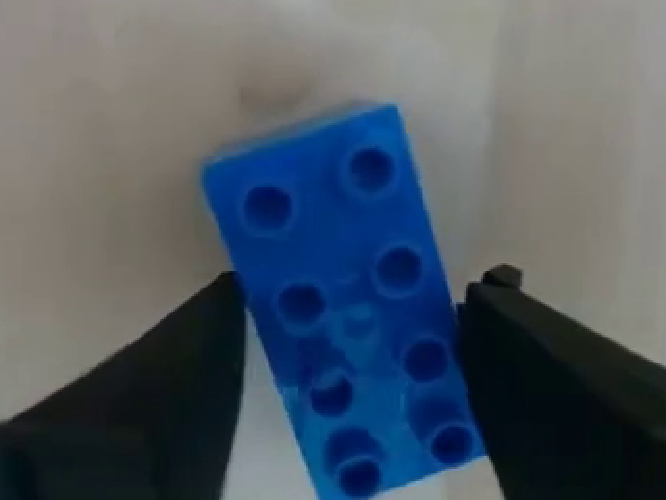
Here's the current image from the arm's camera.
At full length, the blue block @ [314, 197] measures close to 6 centimetres.
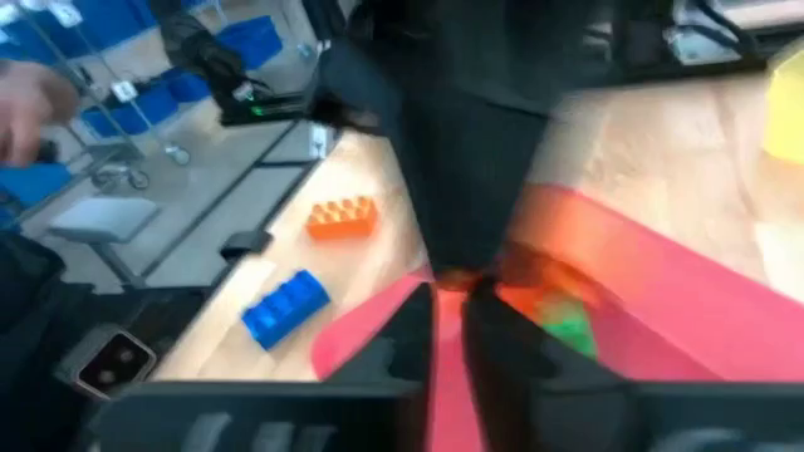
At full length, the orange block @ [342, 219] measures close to 7 centimetres.
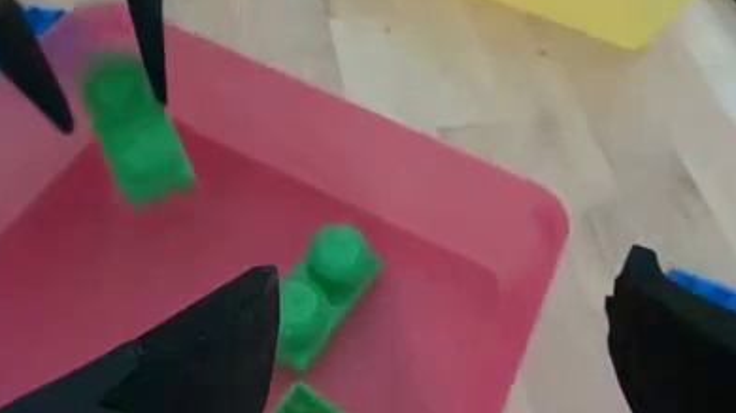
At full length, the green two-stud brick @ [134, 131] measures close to 7 centimetres.
